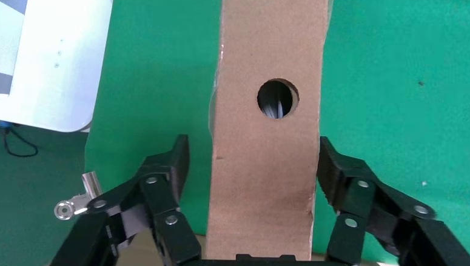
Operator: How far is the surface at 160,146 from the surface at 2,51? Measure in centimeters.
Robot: 67.6 cm
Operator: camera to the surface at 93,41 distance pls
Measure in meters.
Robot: 0.766 m
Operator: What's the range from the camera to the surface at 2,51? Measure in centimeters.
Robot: 73.1 cm
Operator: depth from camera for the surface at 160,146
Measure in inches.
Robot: 15.5 in
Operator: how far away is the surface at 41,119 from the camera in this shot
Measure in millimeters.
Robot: 760 mm
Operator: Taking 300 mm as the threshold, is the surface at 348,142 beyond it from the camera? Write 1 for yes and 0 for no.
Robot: 1
